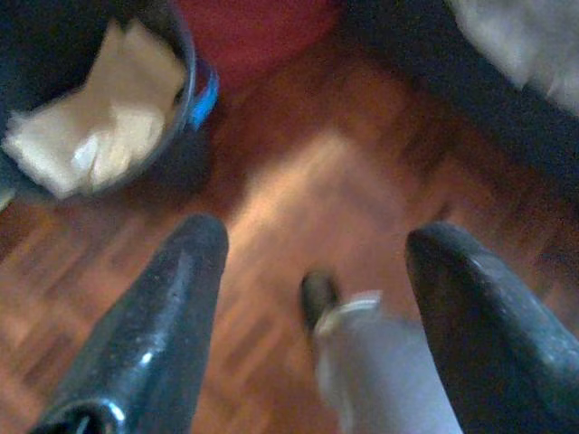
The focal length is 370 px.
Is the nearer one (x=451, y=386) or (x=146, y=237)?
(x=451, y=386)

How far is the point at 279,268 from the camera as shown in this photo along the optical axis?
66.2cm

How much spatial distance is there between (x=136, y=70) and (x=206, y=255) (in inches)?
21.70

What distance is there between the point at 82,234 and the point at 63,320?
6.05 inches

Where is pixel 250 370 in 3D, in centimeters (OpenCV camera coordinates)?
(-6.5, 26.0, 61.9)

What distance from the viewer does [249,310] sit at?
644mm

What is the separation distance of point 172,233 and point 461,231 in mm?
69

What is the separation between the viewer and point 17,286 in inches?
25.71

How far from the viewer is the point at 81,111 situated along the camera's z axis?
56.8 centimetres

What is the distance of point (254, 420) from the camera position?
1.969 ft

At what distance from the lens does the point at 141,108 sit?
0.554m

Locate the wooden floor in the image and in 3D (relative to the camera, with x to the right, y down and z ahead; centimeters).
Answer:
[298,180], at (2.0, -7.1, 69.8)

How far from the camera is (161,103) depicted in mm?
539

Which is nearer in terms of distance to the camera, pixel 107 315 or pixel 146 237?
pixel 107 315

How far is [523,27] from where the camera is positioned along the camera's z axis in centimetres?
48.1

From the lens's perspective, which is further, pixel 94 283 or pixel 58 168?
pixel 94 283

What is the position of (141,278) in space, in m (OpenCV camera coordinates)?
(-0.027, 0.011, 0.067)

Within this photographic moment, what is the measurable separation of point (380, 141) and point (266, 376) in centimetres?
48.6
